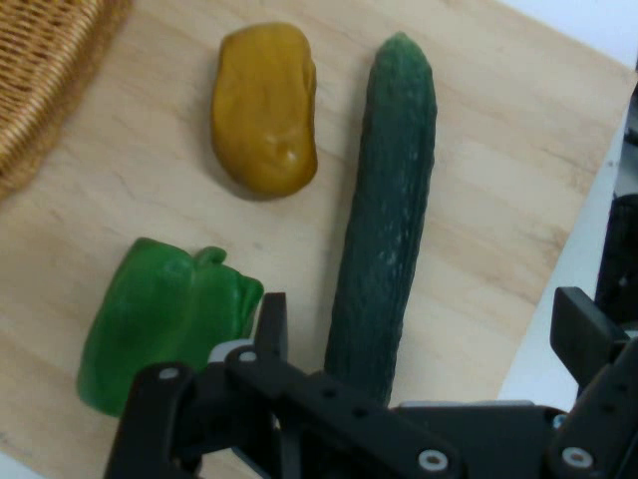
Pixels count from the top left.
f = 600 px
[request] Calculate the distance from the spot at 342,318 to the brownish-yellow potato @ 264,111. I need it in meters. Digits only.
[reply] 0.106
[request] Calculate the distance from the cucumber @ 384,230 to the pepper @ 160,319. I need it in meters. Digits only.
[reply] 0.112
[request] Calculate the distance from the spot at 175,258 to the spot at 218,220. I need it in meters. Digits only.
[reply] 0.073
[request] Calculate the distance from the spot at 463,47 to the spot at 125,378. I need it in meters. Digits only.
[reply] 0.267
